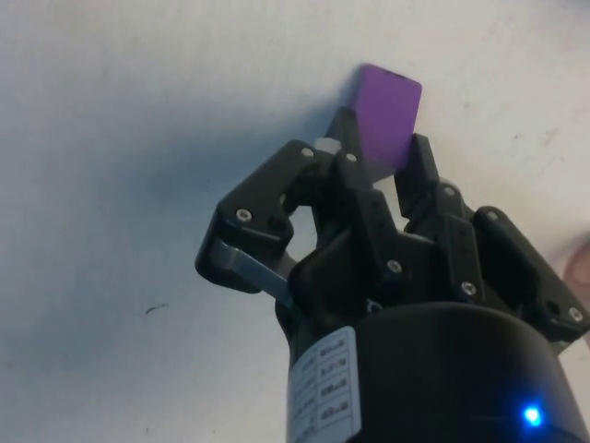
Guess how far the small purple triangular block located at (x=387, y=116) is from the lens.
Somewhere near 10.0 inches.
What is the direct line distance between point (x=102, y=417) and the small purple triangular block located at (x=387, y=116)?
It comes to 11.4 inches.
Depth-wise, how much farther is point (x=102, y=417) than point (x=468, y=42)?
Just about 5.7 inches.
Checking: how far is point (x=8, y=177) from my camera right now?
10.8 inches or so.
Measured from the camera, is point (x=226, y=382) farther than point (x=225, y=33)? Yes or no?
yes
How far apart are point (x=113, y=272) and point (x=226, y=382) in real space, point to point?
approx 4.5 inches
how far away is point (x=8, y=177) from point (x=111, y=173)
roughly 1.9 inches
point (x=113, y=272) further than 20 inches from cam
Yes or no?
no
